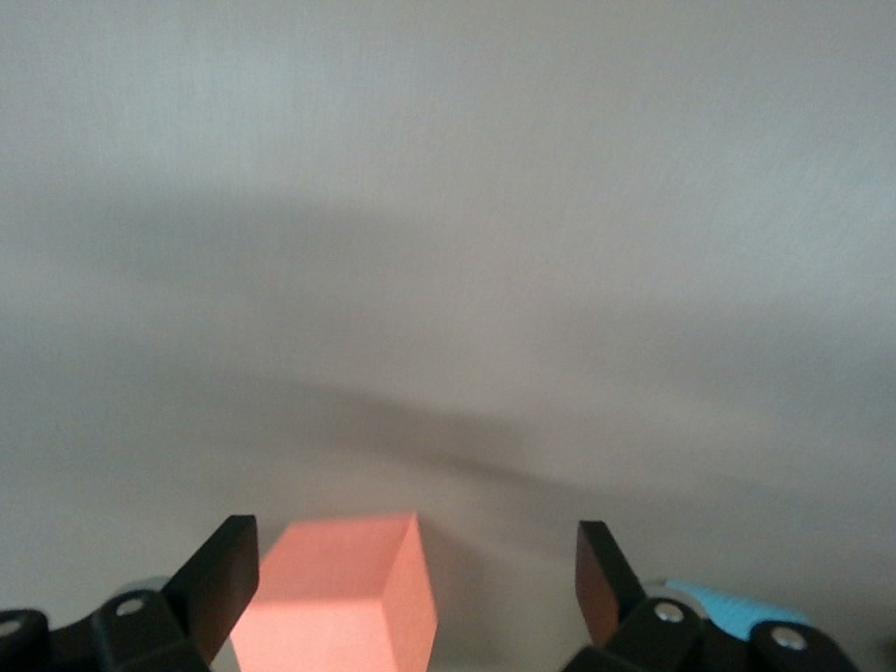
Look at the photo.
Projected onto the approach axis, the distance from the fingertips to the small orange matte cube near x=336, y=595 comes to 31 millimeters.
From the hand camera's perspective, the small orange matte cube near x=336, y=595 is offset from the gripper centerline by 34 millimeters down.
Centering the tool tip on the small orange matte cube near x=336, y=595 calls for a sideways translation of 32 millimeters to the left.
